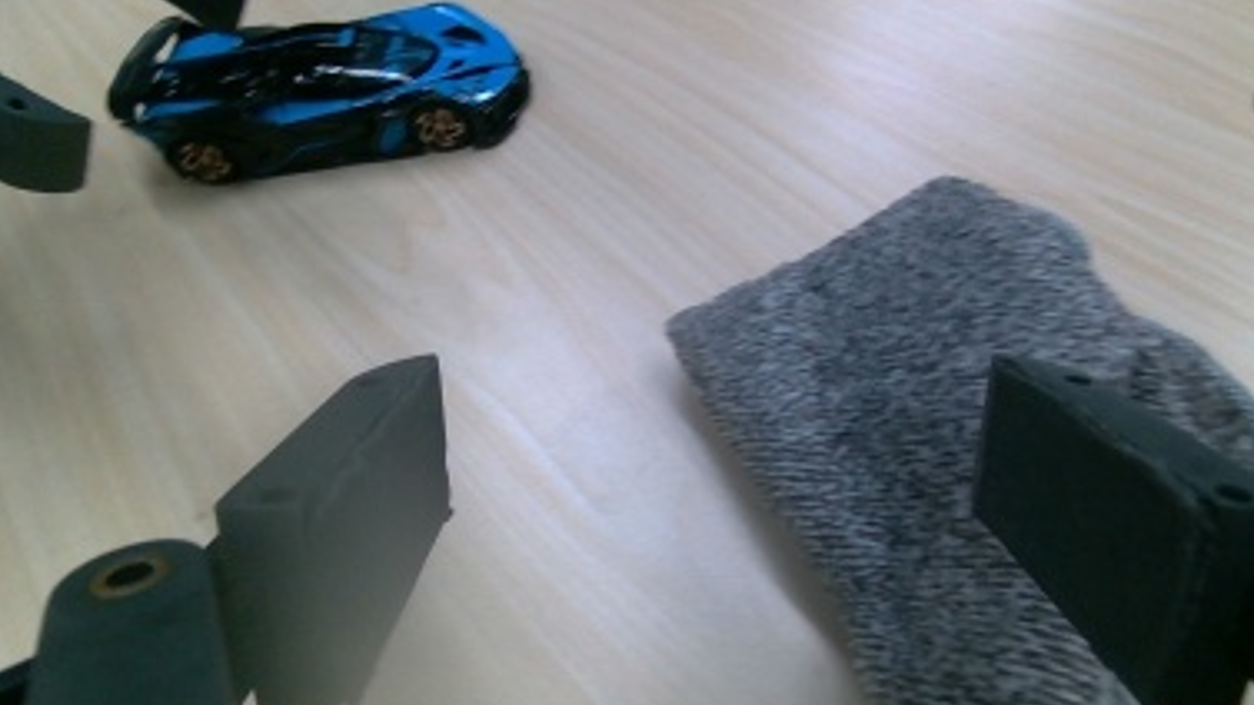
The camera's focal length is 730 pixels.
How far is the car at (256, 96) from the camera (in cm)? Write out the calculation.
Actual size: about 15.2 cm
Opposite edges: (108, 104), (526, 83)
Apparent size = sqrt((526 - 108)^2 + (104 - 83)^2) = 419 px
Distance = focal length * actual size / apparent size = 730 * 15.2 / 419 = 26.5 cm
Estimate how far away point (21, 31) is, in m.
0.363
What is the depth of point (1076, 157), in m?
0.251
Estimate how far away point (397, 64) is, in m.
0.273
